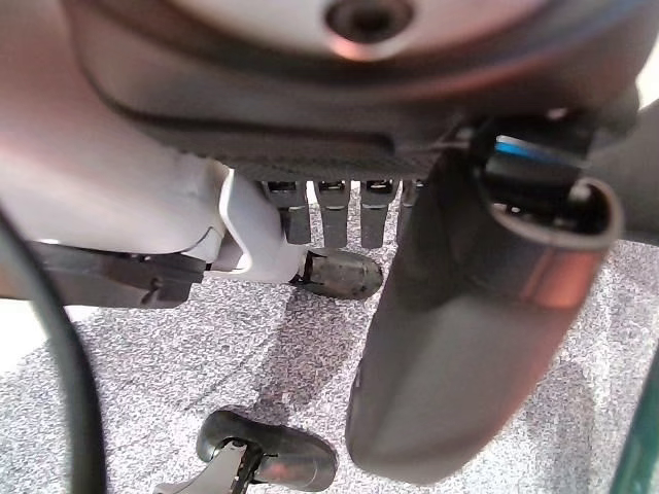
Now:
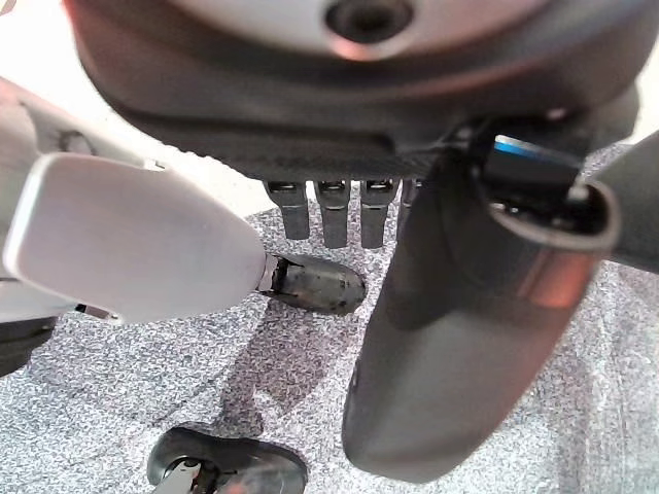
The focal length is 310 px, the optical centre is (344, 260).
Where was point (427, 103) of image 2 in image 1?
on the gripper
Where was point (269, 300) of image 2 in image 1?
[295, 291]
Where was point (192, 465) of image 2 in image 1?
[239, 445]
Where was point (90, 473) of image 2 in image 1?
[139, 459]
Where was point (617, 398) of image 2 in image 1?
[621, 366]
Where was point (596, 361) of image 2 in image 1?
[599, 332]
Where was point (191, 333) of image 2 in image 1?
[227, 325]
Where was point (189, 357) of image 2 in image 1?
[227, 347]
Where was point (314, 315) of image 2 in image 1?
[336, 303]
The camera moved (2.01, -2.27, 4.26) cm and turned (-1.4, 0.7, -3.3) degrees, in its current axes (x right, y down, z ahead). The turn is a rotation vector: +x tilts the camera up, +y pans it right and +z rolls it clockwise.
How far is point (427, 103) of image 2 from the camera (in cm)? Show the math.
In image 1: it moves with the camera, so can't triangulate
Depth by eye ~ 5.0 cm
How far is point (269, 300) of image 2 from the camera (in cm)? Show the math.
In image 1: (295, 291)
Lens distortion: small
Corrected for the turn = (295, 291) rotated by (1.4, -0.7, 3.3) degrees = (290, 280)
Parallax in x = 290 - 269 = 21 px
Pixels from centre = 290 - 344 = -54 px
Depth = (focal length * move right - pixels from centre * move ahead) / parallax = (310 * 2.01 - (-54) * 4.26) / 21 = (623.1 - (-230.04)) / 21 = 853.14 / 21 = 40.6 cm
